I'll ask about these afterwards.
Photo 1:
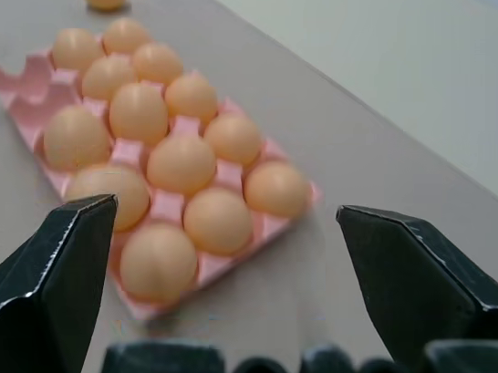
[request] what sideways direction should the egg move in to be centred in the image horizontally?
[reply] Right
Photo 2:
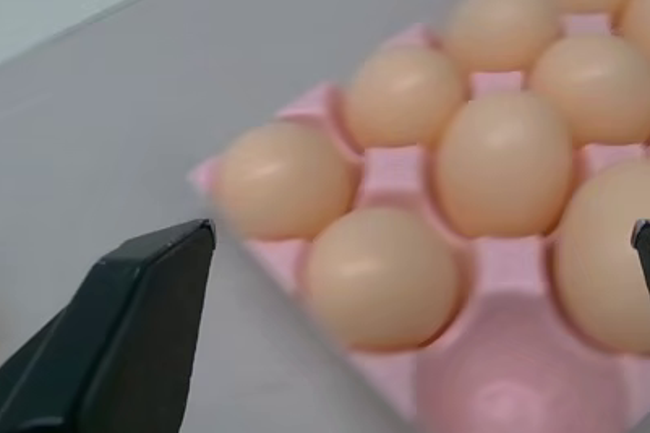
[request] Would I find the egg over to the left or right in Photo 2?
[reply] Right
